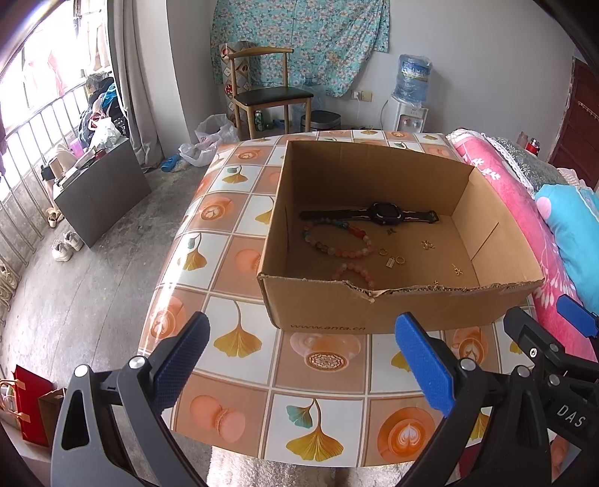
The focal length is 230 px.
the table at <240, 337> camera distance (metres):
0.238
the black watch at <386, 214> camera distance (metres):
0.334
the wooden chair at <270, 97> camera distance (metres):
1.055
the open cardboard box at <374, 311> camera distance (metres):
0.184
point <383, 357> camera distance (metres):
0.221
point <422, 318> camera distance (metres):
0.199
